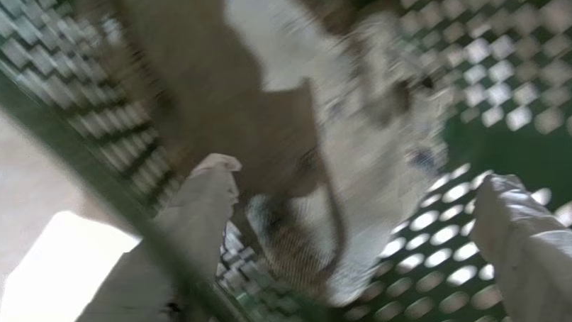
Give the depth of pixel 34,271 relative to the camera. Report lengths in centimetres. It's about 43.1 cm away.
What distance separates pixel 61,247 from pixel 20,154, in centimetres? approx 9.0 cm
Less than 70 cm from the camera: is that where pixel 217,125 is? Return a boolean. True
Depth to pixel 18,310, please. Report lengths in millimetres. 429 mm or so.
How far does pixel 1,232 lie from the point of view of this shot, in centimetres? It's roughly 42.3 cm from the lens.
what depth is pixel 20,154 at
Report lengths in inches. Pixel 20,154 sits about 16.7 in away.
